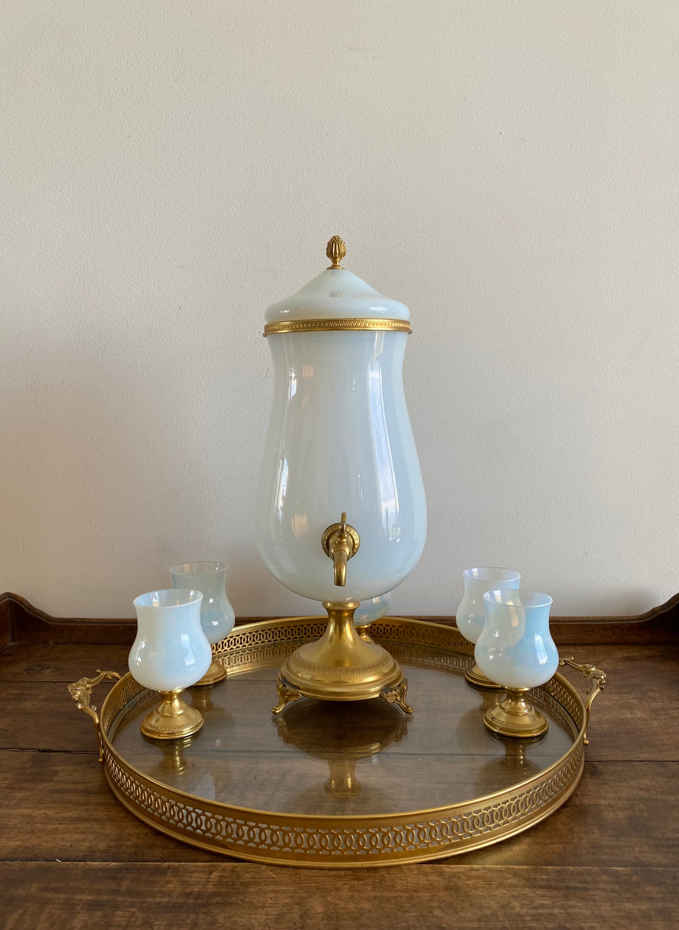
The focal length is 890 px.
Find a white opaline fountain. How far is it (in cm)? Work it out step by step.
Pixel: (339, 471)
Edge pixels: (335, 237), (342, 698)
Size in pixels = sqrt((342 - 335)**2 + (698 - 237)**2) = 461 px
Physical size ~ 37.4 cm
Depth = focal length * physical size / size in pixels = 890 * 37.4 / 461 = 72.2 cm
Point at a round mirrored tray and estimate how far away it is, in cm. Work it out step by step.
Pixel: (342, 755)
Edge pixels: (104, 755), (580, 759)
Size in pixels = sqrt((580 - 104)**2 + (759 - 755)**2) = 476 px
Physical size ~ 36.1 cm
Depth = focal length * physical size / size in pixels = 890 * 36.1 / 476 = 67.5 cm
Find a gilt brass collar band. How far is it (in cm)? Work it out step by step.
Pixel: (336, 324)
Edge pixels: (265, 326), (408, 324)
Size in pixels = sqrt((408 - 265)**2 + (326 - 324)**2) = 143 px
Physical size ~ 11.3 cm
Depth = focal length * physical size / size in pixels = 890 * 11.3 / 143 = 70.3 cm
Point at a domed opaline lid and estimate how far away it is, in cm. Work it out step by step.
Pixel: (337, 302)
Edge pixels: (271, 304), (403, 304)
Size in pixels = 403 - 271 = 132 px
Physical size ~ 10.5 cm
Depth = focal length * physical size / size in pixels = 890 * 10.5 / 132 = 70.8 cm
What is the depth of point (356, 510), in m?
0.715
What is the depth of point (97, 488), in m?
0.972
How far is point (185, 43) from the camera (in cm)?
90.7
